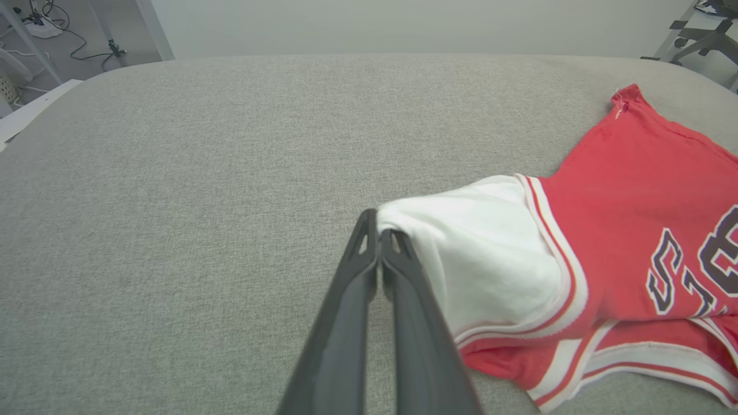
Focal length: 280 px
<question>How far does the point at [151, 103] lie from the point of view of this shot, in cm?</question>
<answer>28</answer>
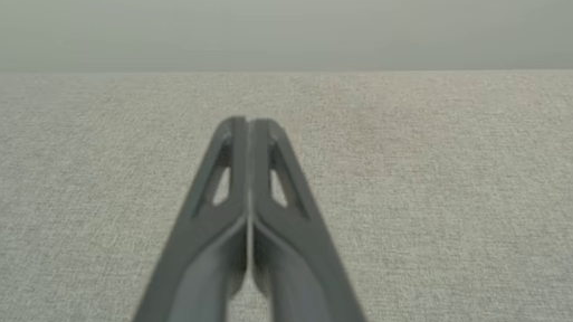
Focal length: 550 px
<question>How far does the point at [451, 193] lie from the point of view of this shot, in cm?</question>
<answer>32</answer>
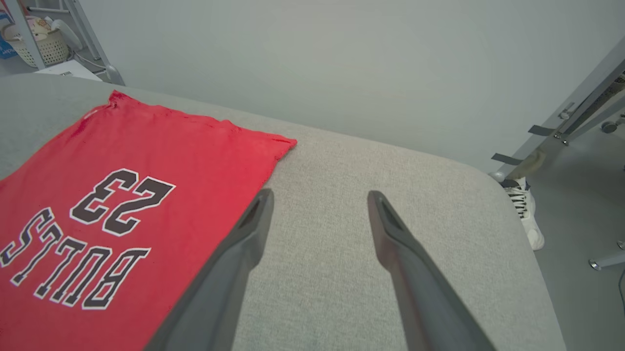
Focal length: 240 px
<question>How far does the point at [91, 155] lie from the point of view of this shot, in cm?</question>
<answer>31</answer>
